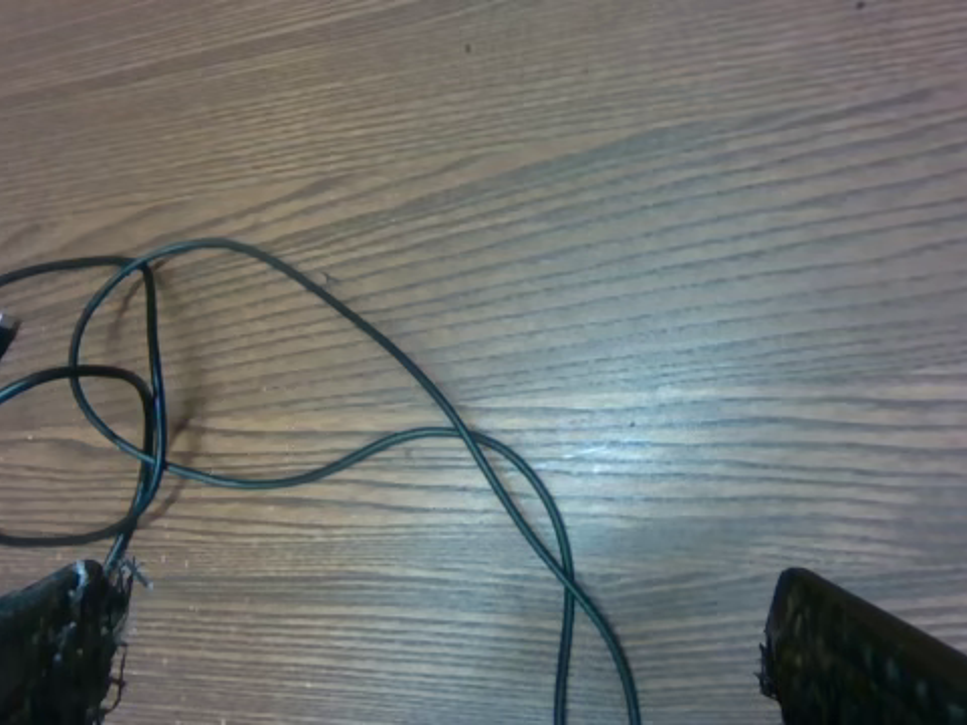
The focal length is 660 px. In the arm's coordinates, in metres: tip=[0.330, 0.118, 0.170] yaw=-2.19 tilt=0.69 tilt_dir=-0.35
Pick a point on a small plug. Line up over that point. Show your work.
Small plug: pixel (1, 333)
Spot straight below the gripper: (550, 544)
Gap right in the picture ~ -0.296 m
Gap up in the picture ~ 0.106 m
Picture right, in the arm's axes = (cos(yaw), sin(yaw)) = (cos(-2.19), sin(-2.19)) = (-0.580, -0.814)
Picture up, in the arm's axes = (-sin(yaw), cos(yaw)) = (0.814, -0.580)
Move = gap right * picture right + gap up * picture up = -0.296 * (-0.580, -0.814) + 0.106 * (0.814, -0.580) = (0.258, 0.179) m
Target = tip + move = (0.330, 0.118) + (0.258, 0.179) = (0.588, 0.297) m
Length of the move = sqrt(0.258**2 + 0.179**2) = 0.314 m
Lined up before moving (within 0.02 m)? 0.314 >= 0.02, so no
